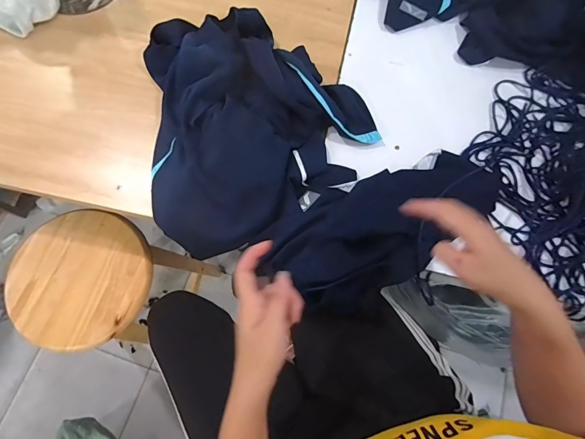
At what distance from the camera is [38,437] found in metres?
1.125

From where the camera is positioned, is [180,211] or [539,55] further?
[539,55]

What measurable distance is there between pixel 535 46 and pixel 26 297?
1144 mm

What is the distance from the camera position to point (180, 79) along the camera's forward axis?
618mm

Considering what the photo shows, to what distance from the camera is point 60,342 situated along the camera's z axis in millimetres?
660

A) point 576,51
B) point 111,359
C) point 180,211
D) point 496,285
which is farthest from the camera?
point 111,359

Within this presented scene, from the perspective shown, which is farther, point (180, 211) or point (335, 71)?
point (335, 71)

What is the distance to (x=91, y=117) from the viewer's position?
0.647m

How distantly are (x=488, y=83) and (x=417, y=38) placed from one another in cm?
16.9

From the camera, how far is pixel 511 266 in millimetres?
332

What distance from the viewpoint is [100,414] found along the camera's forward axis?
1225 mm

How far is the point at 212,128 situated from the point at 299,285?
11.54 inches

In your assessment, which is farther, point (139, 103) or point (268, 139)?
point (139, 103)

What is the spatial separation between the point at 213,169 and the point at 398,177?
1.026 ft

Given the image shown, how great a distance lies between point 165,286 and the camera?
1303 millimetres

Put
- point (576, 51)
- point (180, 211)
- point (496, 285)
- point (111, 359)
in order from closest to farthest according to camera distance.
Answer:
point (496, 285) < point (180, 211) < point (576, 51) < point (111, 359)

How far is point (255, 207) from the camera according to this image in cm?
56.0

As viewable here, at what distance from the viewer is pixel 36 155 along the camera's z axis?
609 mm

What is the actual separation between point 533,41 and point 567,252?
16.90 inches

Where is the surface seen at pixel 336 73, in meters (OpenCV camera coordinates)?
(0.090, -0.303, 0.701)

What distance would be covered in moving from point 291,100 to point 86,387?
128.5cm

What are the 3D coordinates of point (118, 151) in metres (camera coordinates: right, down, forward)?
(-0.324, -0.126, 0.626)

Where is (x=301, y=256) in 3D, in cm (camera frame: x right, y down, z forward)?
(1.4, 5.8, 52.7)
